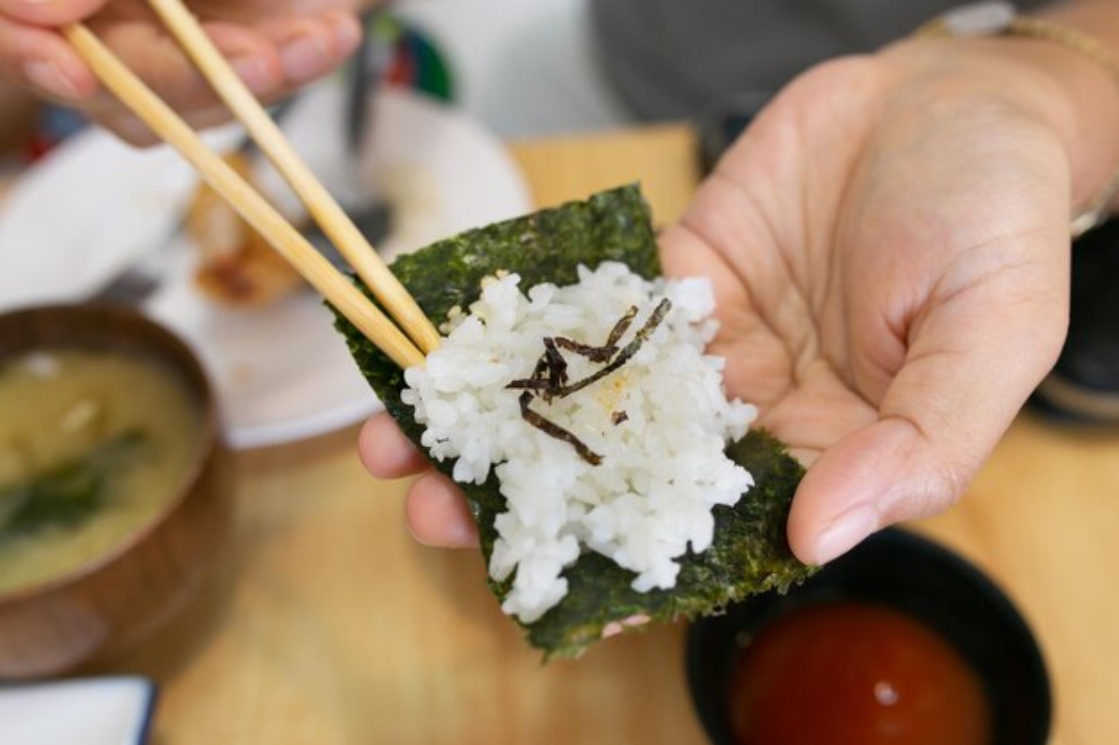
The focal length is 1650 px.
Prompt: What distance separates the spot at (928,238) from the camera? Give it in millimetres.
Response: Somewhere near 350 mm.

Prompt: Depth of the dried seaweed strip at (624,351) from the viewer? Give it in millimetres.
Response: Somewhere near 331 mm.

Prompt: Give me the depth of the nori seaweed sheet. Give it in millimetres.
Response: Maybe 313 mm.

